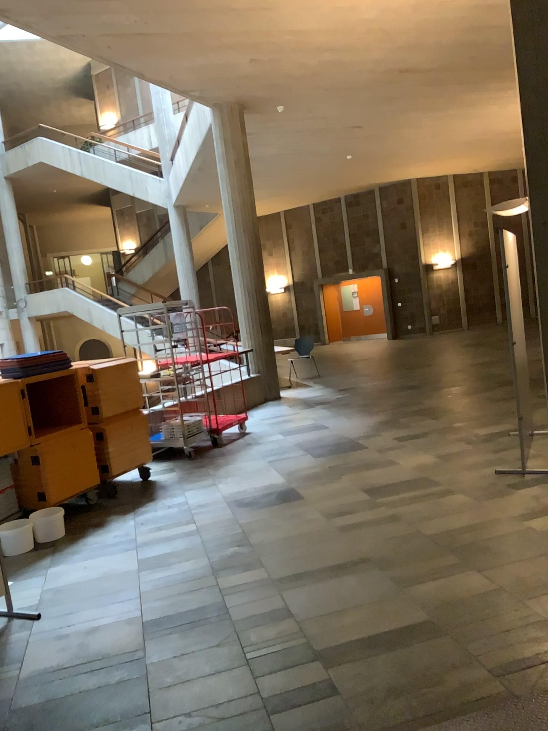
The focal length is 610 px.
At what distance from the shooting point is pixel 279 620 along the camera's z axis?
310 centimetres

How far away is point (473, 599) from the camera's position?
9.95 feet

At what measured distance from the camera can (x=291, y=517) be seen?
4.48 metres

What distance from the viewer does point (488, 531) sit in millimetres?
3799

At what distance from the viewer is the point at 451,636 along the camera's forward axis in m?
2.75

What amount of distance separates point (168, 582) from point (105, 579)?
1.49 feet

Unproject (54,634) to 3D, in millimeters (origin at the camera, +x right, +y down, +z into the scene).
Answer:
(-1178, 1442, 3254)

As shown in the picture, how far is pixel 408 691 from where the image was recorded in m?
2.44

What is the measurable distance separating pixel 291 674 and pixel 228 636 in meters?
0.46

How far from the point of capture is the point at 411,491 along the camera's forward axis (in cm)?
468

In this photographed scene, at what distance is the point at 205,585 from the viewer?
3.58 meters

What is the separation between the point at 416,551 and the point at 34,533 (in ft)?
9.03

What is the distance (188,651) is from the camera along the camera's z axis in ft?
9.61

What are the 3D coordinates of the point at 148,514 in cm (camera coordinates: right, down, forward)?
(-103, 122, 494)

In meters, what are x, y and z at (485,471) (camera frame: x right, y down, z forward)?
(1.67, 0.86, 4.86)
